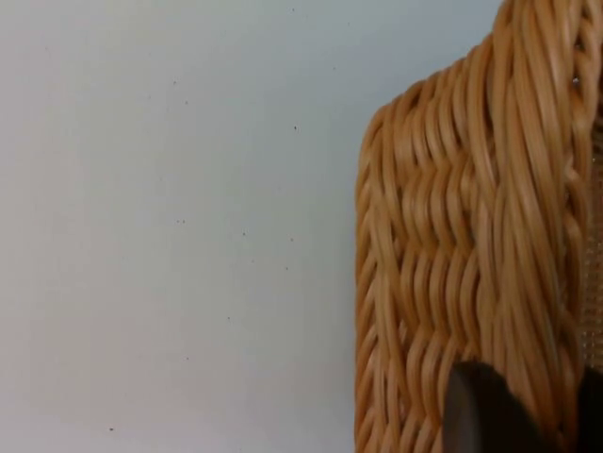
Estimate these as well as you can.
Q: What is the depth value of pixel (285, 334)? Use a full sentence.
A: Pixel (285, 334) appears at a camera distance of 29 centimeters.
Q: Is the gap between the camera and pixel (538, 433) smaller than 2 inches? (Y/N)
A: N.
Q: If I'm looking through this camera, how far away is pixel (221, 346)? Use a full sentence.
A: The camera is separated from pixel (221, 346) by 27 centimeters.
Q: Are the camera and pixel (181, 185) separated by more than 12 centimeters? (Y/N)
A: Y.
